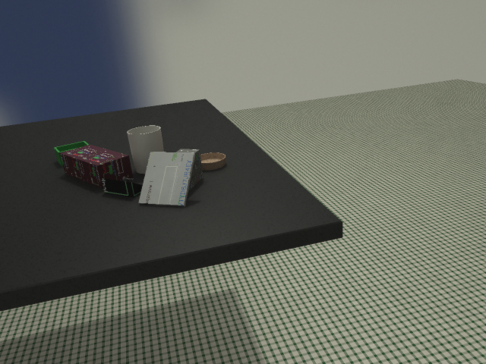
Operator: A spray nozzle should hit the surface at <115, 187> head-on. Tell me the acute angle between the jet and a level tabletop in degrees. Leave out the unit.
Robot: 0
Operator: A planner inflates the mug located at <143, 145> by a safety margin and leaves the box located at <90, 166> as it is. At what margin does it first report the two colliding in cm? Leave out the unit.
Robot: 1.9
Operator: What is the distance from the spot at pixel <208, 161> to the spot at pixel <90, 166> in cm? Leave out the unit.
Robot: 25.3
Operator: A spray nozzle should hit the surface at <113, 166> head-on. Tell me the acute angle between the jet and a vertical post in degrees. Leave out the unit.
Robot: 90
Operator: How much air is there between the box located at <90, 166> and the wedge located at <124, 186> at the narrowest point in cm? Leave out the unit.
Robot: 1.3
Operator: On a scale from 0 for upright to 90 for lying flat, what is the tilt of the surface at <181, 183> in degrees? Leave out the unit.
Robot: 44
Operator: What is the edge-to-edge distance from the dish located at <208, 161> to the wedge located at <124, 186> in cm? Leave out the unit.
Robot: 11.9
